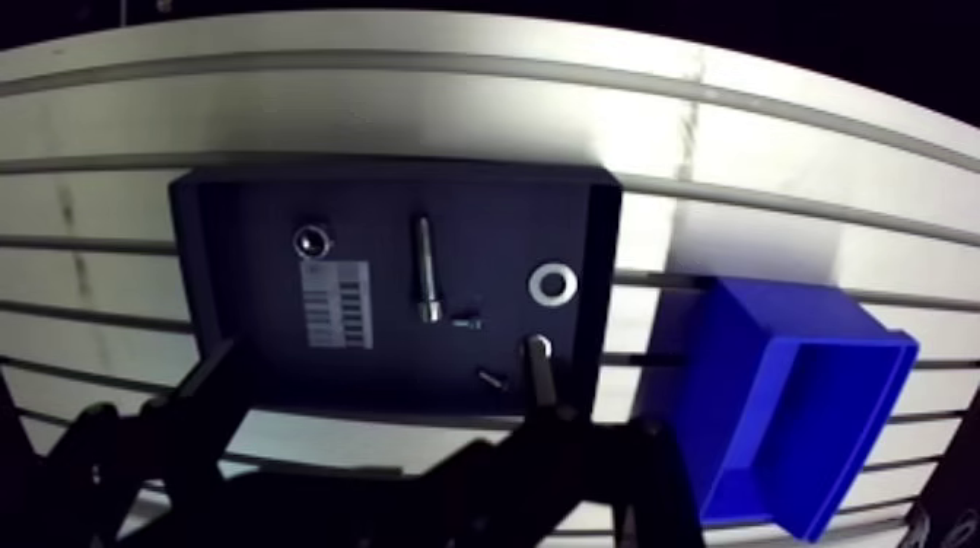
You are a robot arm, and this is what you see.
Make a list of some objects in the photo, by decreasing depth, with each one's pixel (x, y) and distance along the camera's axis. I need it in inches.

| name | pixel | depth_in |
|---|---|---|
| blue plastic bin | [788, 389] | 12.5 |
| silver metal washer | [538, 274] | 10.8 |
| black tray | [312, 265] | 10.8 |
| silver metal bolt | [430, 306] | 10.6 |

